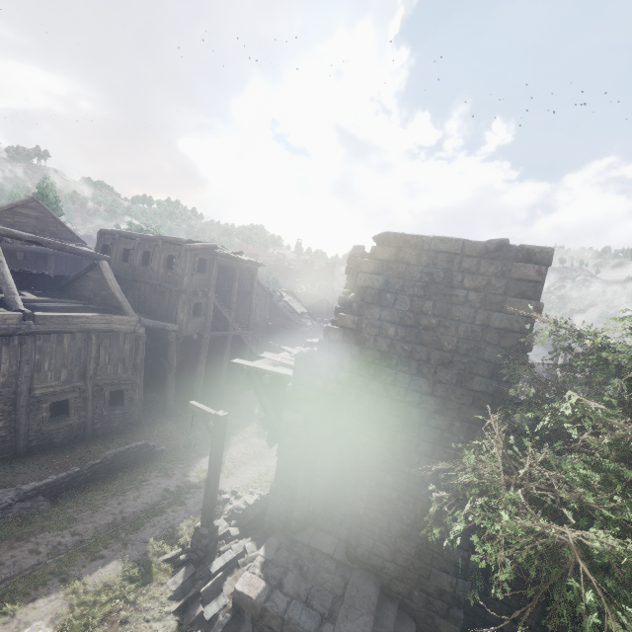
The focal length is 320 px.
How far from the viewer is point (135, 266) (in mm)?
20906

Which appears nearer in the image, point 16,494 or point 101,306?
point 16,494

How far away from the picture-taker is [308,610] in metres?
7.83

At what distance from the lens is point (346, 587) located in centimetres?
870

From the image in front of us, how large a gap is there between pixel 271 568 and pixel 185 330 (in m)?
14.2

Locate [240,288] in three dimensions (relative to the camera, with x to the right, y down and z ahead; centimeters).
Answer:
(-644, -231, 2692)

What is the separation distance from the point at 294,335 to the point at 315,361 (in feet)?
77.1

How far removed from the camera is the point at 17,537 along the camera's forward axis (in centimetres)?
910

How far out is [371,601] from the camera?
8359mm

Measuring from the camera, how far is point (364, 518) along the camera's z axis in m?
9.22

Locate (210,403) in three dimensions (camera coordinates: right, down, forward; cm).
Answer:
(-688, 572, 2067)

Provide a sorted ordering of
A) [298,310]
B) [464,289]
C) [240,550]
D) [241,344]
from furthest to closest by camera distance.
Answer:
[298,310], [241,344], [240,550], [464,289]

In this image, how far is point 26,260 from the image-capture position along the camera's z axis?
1033 inches

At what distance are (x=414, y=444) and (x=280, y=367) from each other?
5.10 metres

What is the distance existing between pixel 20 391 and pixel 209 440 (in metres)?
8.28

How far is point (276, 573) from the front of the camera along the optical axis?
8.74 meters

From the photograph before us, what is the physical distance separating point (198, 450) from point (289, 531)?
762 cm

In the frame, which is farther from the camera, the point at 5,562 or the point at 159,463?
the point at 159,463

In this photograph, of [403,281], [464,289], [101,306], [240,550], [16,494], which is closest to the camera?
[464,289]

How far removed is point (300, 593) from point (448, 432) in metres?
5.76

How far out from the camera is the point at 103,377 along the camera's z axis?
15281 millimetres

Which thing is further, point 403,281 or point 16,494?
point 16,494

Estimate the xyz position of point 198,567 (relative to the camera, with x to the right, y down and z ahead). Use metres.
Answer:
(-3.43, 7.38, 9.27)
